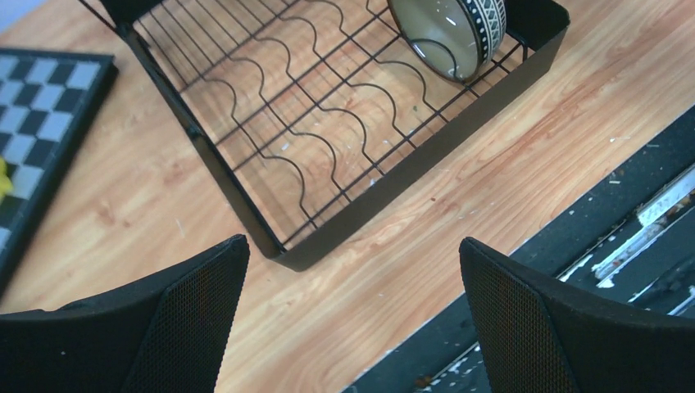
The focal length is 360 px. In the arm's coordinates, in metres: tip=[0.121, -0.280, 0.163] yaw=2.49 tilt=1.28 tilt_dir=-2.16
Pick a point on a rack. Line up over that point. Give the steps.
Rack: pixel (322, 118)
Spot straight below the gripper: (391, 295)
Error right in the image ~ -0.064 m
Error up in the image ~ 0.173 m
Image right, in the arm's axes = (cos(yaw), sin(yaw)) = (cos(2.49), sin(2.49)) = (-0.795, 0.606)
Image up, in the arm's axes = (-sin(yaw), cos(yaw)) = (-0.606, -0.795)
Move = error right * image right + error up * image up = -0.064 * (-0.795, 0.606) + 0.173 * (-0.606, -0.795) = (-0.054, -0.176) m
Target = tip + move = (0.121, -0.280) + (-0.054, -0.176) = (0.067, -0.456) m
Distance to move = sqrt((-0.054)**2 + (-0.176)**2) = 0.184 m
Lined up before the move (within 0.02 m)? 0.184 >= 0.02, so no
